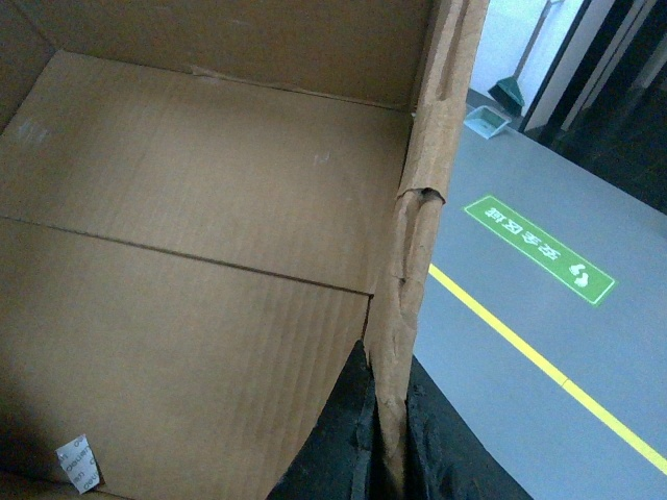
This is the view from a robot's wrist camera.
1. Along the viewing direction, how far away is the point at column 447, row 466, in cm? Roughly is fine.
7 cm
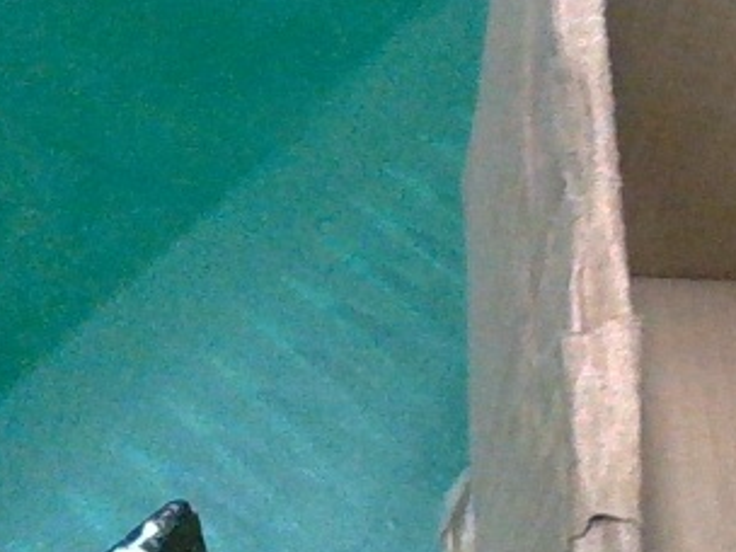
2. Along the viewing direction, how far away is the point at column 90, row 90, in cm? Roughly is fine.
41 cm
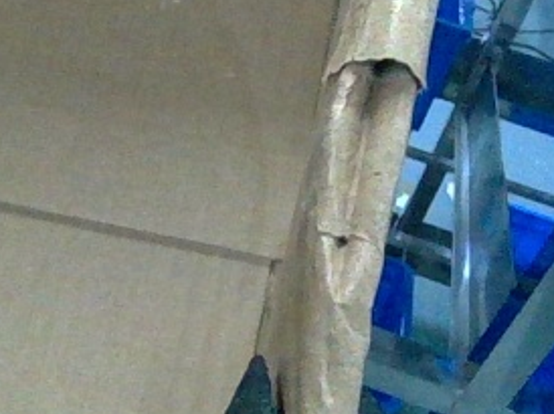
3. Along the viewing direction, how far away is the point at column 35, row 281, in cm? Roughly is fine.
26 cm
